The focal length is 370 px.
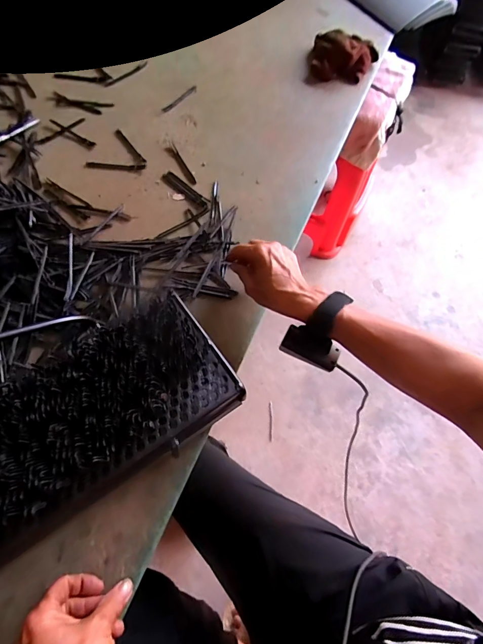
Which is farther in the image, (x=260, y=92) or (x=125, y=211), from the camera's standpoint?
(x=260, y=92)

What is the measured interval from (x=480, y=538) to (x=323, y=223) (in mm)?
957

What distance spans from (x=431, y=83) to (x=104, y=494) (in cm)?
183.7

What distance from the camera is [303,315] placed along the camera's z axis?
0.428 metres

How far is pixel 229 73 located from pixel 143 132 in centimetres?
22.5

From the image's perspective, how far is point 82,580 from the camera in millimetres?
362

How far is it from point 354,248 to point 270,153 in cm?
71.8

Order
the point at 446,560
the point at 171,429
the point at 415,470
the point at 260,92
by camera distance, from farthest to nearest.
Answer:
the point at 415,470 > the point at 446,560 > the point at 260,92 > the point at 171,429

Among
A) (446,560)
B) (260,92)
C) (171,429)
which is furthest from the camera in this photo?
(446,560)

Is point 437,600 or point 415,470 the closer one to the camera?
point 437,600

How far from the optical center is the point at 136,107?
65.8cm

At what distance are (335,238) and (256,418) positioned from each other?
0.615 meters

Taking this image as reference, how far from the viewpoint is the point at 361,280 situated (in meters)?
1.185

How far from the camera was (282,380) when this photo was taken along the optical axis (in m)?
1.052

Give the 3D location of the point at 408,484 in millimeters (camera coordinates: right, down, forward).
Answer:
(438, 426, 979)

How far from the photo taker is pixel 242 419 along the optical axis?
102.1cm

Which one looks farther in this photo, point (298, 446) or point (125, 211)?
point (298, 446)

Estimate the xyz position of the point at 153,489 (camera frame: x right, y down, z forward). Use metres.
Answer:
(-0.097, 0.185, 0.412)

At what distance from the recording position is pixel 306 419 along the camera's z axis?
101.9cm

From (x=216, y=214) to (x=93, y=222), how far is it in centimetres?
18.3

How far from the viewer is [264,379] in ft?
3.446

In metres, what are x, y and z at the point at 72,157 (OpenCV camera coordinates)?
(-0.273, -0.265, 0.602)

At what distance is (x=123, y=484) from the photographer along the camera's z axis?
1.350 feet
